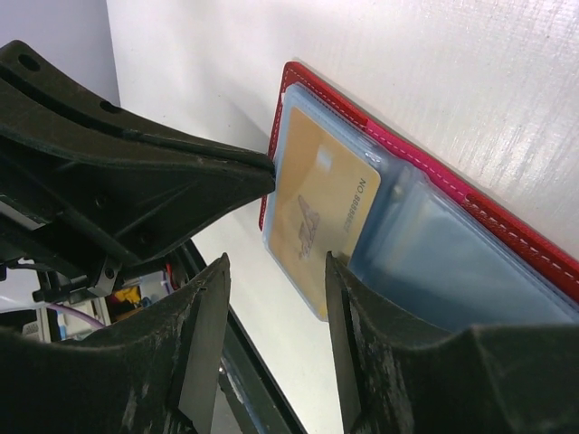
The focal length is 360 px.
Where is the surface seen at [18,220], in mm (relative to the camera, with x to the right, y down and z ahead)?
(-112, 0, 144)

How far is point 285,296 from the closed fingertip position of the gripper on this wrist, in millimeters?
78

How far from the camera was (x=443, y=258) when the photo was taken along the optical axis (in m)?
0.107

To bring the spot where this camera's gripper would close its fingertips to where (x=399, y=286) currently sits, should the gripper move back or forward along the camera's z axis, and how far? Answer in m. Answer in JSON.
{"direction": "back", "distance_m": 0.024}

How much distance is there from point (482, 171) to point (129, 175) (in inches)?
5.38

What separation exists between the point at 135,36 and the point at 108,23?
20.1 centimetres

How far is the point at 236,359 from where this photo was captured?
1.131ft

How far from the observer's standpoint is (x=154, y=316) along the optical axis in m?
0.087

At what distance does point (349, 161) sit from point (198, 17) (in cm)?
17.7

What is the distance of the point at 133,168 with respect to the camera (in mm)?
145

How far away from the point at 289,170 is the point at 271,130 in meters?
0.035

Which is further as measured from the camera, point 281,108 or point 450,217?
point 281,108

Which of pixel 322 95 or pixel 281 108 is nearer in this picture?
pixel 322 95

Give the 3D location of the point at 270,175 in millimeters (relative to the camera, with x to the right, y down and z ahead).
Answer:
(-11, -21, 175)

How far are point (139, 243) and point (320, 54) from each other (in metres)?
0.122

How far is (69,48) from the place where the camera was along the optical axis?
0.530 metres

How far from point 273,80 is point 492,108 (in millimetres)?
112

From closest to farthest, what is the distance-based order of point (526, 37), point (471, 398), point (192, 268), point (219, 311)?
1. point (471, 398)
2. point (526, 37)
3. point (219, 311)
4. point (192, 268)

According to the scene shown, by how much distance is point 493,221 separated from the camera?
0.315ft

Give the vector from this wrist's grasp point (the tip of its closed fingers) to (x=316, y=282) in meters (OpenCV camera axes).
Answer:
(0.018, 0.011, 0.020)

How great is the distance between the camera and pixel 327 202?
145mm

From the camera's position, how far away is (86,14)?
51.7 centimetres

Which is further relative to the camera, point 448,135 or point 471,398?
point 448,135

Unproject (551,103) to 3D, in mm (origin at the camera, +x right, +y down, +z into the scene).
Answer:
(60, -27, 81)

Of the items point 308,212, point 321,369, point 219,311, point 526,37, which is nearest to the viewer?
point 526,37

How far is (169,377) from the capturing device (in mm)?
76

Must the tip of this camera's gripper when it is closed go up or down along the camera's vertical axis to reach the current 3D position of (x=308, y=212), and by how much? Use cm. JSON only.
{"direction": "up", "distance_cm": 2.3}
